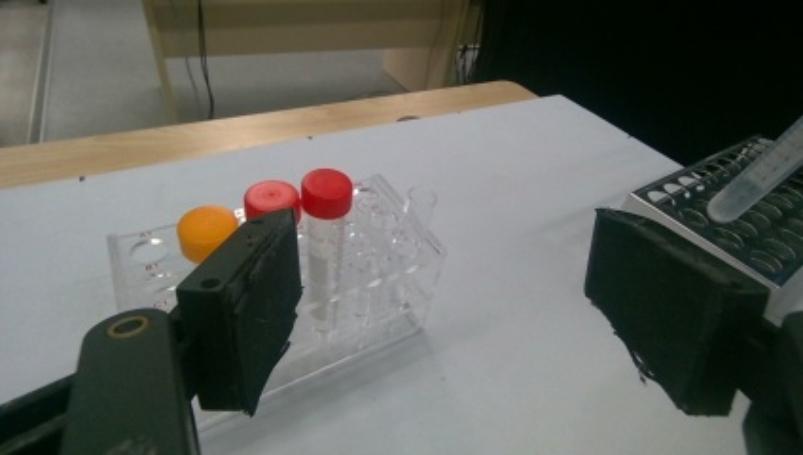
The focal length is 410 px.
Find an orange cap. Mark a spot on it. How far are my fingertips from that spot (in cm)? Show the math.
Where the fingertips would meet: at (437, 234), depth ≈ 11.2 cm
Orange cap: at (207, 222), depth ≈ 14.9 cm
Ahead = object depth − fingertip depth = 14.9 − 11.2 = 3.7 cm
Right of the fingertips ≈ -8.0 cm
Down from the fingertips ≈ -0.4 cm
Straight-line distance = √(ahead² + right² + down²) = √(3.7² + (-8.0)² + (-0.4)²) = 8.8 cm
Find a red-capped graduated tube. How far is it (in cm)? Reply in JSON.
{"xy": [326, 186], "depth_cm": 16.5}
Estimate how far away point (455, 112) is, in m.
0.52
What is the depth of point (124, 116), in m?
1.65
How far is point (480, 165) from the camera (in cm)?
43.5
